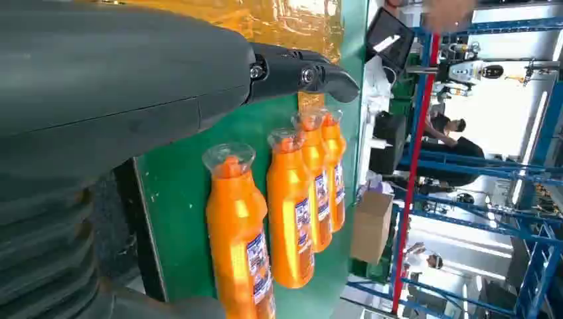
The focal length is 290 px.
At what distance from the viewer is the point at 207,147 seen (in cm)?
37.3

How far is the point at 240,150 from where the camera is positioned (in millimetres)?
371

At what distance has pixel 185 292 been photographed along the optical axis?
0.38 metres

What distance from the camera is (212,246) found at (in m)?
0.38

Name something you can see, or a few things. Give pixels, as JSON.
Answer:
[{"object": "yellow sheet", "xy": [265, 20]}]

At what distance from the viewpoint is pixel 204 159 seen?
1.169ft
